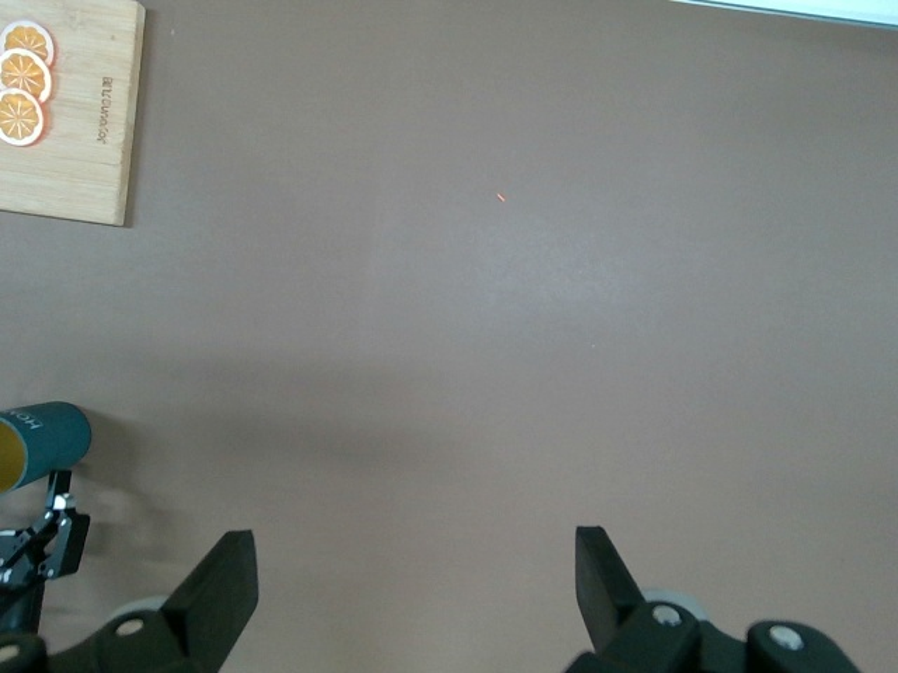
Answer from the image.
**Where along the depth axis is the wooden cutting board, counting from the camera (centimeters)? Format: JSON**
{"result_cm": 57.1}

